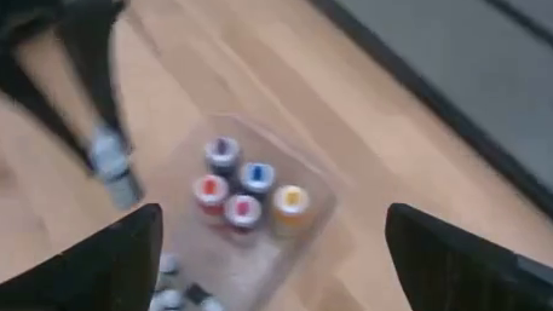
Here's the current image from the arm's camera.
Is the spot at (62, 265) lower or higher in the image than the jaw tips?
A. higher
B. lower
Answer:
B
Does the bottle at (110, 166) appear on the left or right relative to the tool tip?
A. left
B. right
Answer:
A
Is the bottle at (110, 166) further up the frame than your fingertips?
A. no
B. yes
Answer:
B
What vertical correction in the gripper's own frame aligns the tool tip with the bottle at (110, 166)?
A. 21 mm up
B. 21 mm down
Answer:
B
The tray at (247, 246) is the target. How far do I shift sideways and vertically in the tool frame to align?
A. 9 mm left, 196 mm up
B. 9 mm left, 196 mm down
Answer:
B
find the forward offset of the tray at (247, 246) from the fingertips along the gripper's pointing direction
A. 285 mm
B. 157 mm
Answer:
A
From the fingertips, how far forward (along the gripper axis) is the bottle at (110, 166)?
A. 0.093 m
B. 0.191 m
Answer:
A
